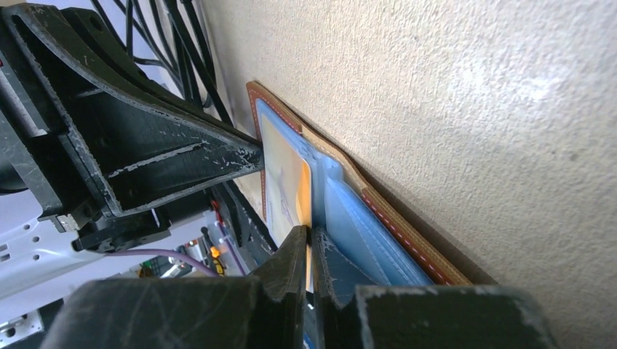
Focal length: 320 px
Which of pixel x=247, y=63 and pixel x=450, y=280 is at the front, depth-wise? Reply in plain English. Out of pixel x=247, y=63 and pixel x=450, y=280, closest to the camera is pixel x=450, y=280.
Looking at this photo, what's the depth of pixel x=108, y=206, in m? No need to be exact. Reply in plain English. Pixel x=108, y=206 has a depth from the camera of 0.16 metres.
For this image, determine the depth of pixel x=292, y=123. (Unit: m) No need to be exact. Reply in plain English. Pixel x=292, y=123 appears at a camera distance of 0.14 metres.
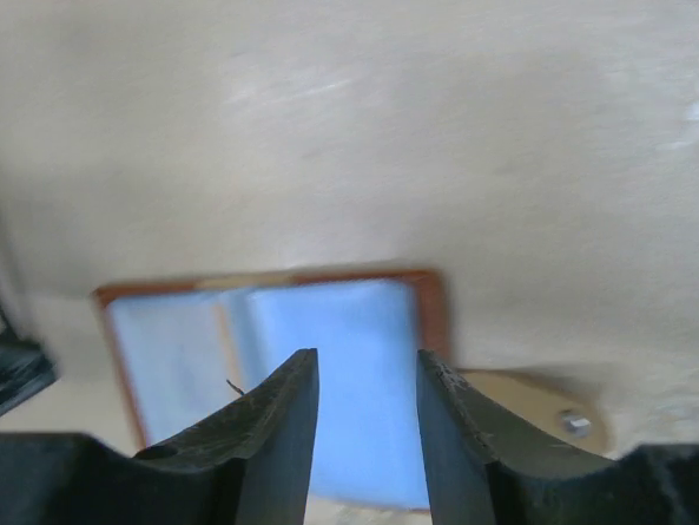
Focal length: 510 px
Which of pixel x=100, y=91 and pixel x=391, y=44 is at the front, depth-wise? Reply in plain English. Out of pixel x=100, y=91 and pixel x=391, y=44, closest to the camera is pixel x=391, y=44.
Looking at this photo, what's the depth of pixel x=12, y=162, in m? No need to be exact. Reply in plain English. Pixel x=12, y=162 has a depth from the camera of 0.23 metres.
For this image, determine the depth of pixel x=54, y=59. (Unit: m) No need to be exact. Reply in plain English. Pixel x=54, y=59 appears at a camera distance of 0.21 metres.
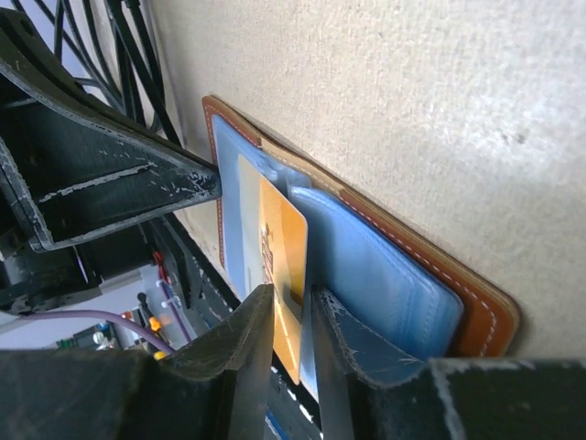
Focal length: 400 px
Which of pixel x=207, y=58 and pixel x=435, y=318 is at the front, depth-wise? Reply in plain English. Out of pixel x=207, y=58 and pixel x=435, y=318, closest to the camera is pixel x=435, y=318.
Looking at this photo, what's the depth of pixel x=46, y=91, in m? No need to be exact. Reply in plain English. Pixel x=46, y=91 has a depth from the camera of 0.16 metres.
For this image, determine the depth of pixel x=358, y=303. (Unit: m) No need to be exact. Reply in plain English. Pixel x=358, y=303 appears at a camera distance of 0.12 metres.
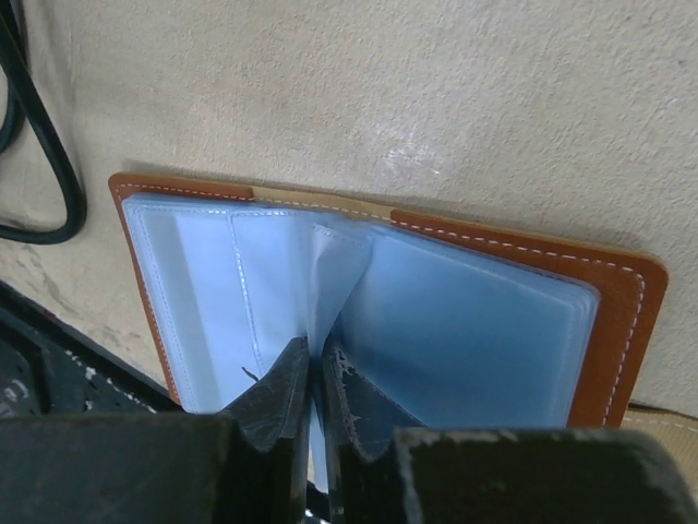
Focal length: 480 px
Which of pixel x=107, y=63 and pixel x=504, y=223 is at the front, depth-wise? Reply in plain English. Out of pixel x=107, y=63 and pixel x=504, y=223, closest to the camera is pixel x=504, y=223.
Looking at this photo, what's the depth of pixel x=253, y=204, in m? No need to be exact. Reply in plain English. Pixel x=253, y=204 has a depth from the camera of 0.14 metres.
For this image, determine the depth of pixel x=313, y=306. (Unit: m) No need to be exact. Reply in plain English. Pixel x=313, y=306 appears at a camera distance of 0.13 metres.
